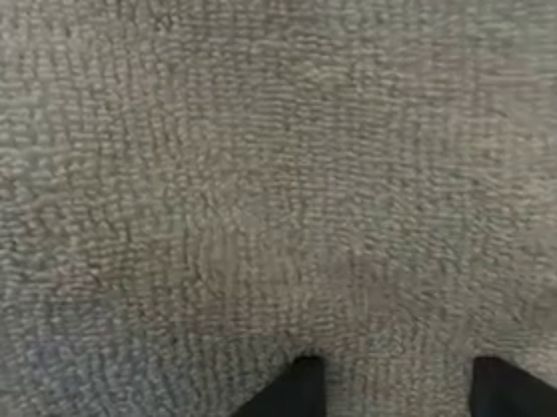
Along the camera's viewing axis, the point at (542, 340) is 10.1 cm out.
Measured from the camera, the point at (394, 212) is 9.8 cm away.
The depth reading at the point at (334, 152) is 9.9 cm.
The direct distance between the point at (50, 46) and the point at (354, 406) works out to 7.2 cm.
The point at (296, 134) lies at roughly 9.9 cm from the camera.
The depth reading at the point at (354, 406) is 10.7 cm.
